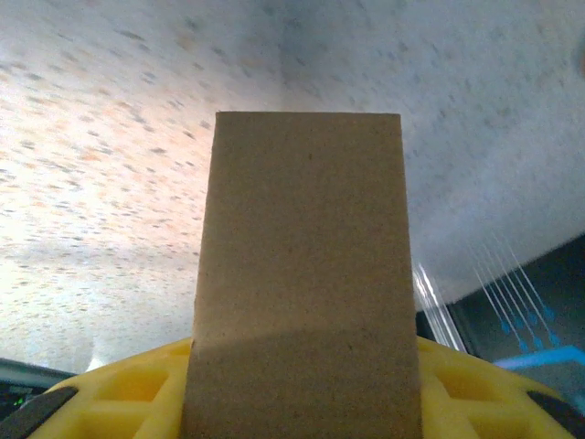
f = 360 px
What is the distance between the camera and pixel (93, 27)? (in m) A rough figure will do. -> 0.09
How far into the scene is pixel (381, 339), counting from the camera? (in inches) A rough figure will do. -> 3
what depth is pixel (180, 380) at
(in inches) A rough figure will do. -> 3
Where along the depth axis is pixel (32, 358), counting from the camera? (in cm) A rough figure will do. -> 34
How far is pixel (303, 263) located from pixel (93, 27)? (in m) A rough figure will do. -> 0.08
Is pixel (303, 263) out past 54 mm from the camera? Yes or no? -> Yes.
